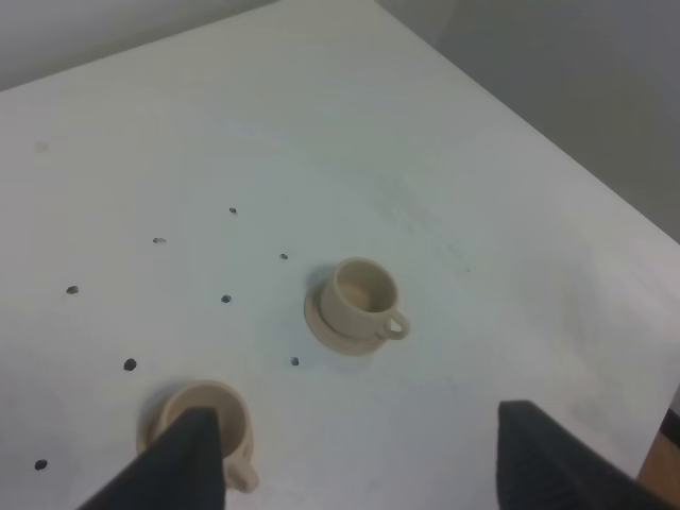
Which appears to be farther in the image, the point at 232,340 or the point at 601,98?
the point at 601,98

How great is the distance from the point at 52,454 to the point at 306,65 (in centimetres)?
44.8

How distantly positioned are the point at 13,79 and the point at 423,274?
1.305 feet

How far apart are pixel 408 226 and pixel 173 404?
0.28 m

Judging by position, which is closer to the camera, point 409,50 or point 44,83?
point 44,83

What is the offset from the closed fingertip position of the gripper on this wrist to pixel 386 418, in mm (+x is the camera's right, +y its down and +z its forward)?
(26, 84, 341)

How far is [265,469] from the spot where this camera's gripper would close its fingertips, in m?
0.31

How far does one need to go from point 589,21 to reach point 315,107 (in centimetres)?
34.0

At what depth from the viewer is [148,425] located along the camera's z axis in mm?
403

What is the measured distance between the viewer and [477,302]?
0.56 meters

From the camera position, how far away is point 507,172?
0.68 metres

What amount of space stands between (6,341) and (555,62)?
0.67 meters

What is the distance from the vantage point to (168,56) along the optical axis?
23.91 inches

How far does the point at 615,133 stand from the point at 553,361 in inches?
14.47

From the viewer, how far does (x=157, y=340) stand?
440 millimetres

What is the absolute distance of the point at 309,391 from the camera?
0.46 meters

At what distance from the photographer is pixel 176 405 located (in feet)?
1.29

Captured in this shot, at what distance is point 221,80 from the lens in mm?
613

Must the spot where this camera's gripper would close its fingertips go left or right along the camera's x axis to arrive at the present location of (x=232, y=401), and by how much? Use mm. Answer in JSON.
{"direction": "left", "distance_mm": 74}

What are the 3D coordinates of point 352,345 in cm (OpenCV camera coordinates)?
(0.5, 6.6, 48.6)

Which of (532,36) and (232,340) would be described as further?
(532,36)

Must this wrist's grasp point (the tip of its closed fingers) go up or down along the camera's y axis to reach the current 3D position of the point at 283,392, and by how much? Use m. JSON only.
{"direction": "down", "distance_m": 0.063}

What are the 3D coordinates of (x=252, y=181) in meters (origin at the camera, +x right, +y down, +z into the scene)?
(-0.080, -0.067, 0.553)

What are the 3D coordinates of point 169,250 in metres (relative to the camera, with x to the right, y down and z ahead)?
(-0.132, -0.007, 0.485)

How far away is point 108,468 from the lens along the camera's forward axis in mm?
383
